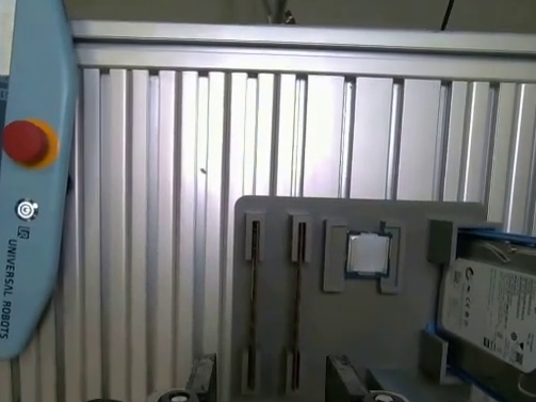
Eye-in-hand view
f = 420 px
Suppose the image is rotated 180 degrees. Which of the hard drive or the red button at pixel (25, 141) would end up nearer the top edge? The hard drive
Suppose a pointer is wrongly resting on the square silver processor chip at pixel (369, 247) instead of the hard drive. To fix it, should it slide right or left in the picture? Right
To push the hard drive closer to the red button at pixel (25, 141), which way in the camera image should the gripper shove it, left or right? Left
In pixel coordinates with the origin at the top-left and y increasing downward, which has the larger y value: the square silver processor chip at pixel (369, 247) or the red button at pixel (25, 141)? The square silver processor chip
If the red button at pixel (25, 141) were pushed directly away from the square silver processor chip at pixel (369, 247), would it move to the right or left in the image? Left
